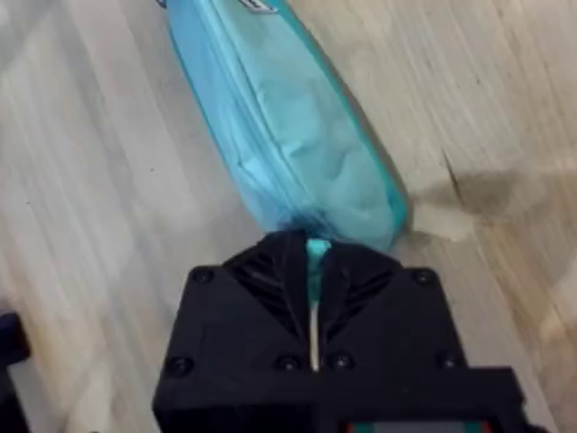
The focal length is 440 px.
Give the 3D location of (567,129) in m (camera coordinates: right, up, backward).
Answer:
(0.159, 0.050, -0.242)

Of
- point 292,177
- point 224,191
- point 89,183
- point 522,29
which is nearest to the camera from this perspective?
point 292,177

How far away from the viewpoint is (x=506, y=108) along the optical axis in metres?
0.253

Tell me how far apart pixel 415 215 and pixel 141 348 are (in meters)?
0.251

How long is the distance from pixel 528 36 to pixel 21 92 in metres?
0.402

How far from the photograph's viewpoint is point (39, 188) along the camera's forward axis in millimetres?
400

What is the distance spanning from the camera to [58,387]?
416 millimetres

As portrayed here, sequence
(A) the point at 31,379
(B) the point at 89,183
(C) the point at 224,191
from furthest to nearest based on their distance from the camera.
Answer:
(A) the point at 31,379 > (B) the point at 89,183 > (C) the point at 224,191

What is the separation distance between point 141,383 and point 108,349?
41 millimetres

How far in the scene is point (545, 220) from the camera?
0.825ft

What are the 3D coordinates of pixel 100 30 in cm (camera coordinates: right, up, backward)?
(-15.0, 14.9, -35.7)

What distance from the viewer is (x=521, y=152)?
252 mm

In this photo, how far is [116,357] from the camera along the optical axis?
0.387 meters

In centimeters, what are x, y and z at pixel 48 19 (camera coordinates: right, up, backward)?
(-20.1, 16.5, -37.6)

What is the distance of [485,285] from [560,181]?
7.6 cm

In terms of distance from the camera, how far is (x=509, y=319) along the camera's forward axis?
0.265m

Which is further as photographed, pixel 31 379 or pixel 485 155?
pixel 31 379

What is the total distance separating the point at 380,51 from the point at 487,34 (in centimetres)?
6.4

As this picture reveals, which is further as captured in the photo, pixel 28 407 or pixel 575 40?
pixel 28 407

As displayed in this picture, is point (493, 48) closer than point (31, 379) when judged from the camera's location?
Yes

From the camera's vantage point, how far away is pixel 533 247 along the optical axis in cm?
25.5

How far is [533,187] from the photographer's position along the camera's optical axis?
0.252 metres

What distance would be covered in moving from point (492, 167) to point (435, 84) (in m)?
0.061
